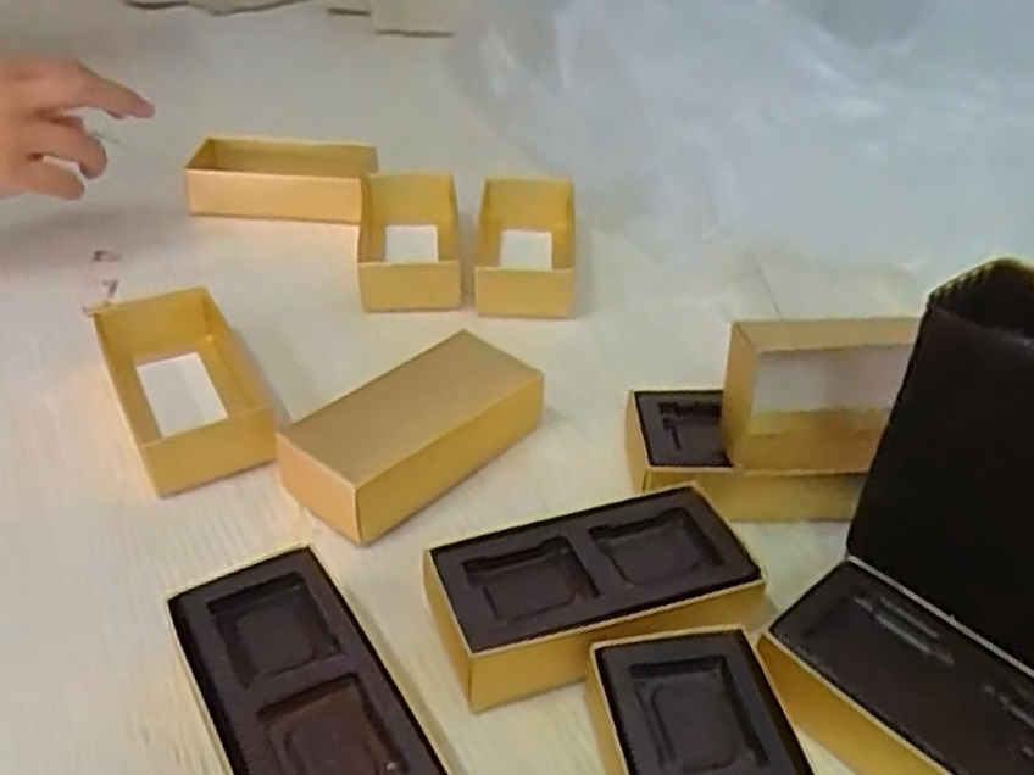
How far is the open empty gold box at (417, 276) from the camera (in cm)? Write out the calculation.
Edge pixels: (409, 173), (409, 311)
Actual size: about 8.3 cm
Size in pixels = 311 - 173 = 138 px
Focal length: about 970 px
Distance from the camera = focal length * actual size / size in pixels = 970 * 8.3 / 138 = 58.3 cm
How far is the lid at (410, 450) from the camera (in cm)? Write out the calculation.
Edge pixels: (298, 502), (523, 362)
Actual size: about 11.8 cm
Size in pixels = sqrt((523 - 298)^2 + (502 - 362)^2) = 265 px
Distance from the camera = focal length * actual size / size in pixels = 970 * 11.8 / 265 = 43.2 cm
